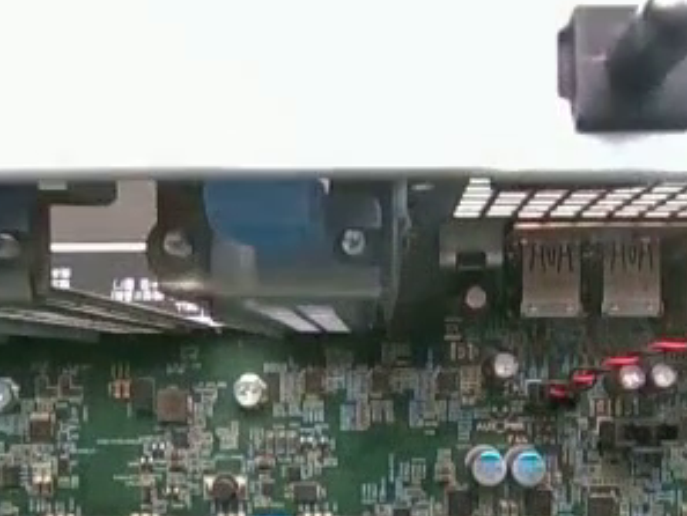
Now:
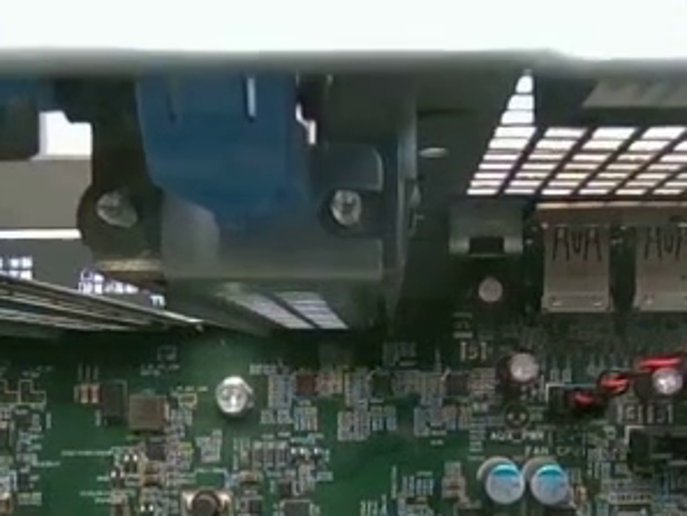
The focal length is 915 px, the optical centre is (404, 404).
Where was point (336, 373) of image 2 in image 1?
[340, 371]
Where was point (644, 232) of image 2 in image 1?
[610, 247]
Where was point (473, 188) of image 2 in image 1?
[458, 212]
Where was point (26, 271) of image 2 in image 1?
[66, 280]
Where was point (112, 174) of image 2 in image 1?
[174, 218]
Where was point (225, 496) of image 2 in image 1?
[242, 479]
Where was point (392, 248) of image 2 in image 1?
[388, 273]
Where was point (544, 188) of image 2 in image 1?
[520, 212]
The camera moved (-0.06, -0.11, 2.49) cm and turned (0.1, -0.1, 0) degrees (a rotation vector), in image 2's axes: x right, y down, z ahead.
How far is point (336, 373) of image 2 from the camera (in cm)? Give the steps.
In image 1: (340, 371)
Lens distortion: small
Corrected for the turn = (340, 371) rotated by (-0.1, 0.1, 0) degrees = (342, 373)
Shift in x = 342 - 336 = 6 px, too small to triangulate
Depth ≈ 19.1 cm
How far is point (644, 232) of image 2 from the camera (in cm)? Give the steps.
In image 1: (610, 247)
Lens distortion: small
Corrected for the turn = (610, 247) rotated by (-0.1, 0.1, 0) degrees = (612, 249)
Shift in x = 612 - 644 = -32 px
Pixels from centre = 612 - 404 = 208 px
Depth = (focal length × move right - pixels from centre × move ahead) / shift = (915 × (-0.06) - 208 × 2.49) / (-32) = (-54.9 - 517.92) / (-32) = -572.82 / (-32) = 17.9 cm
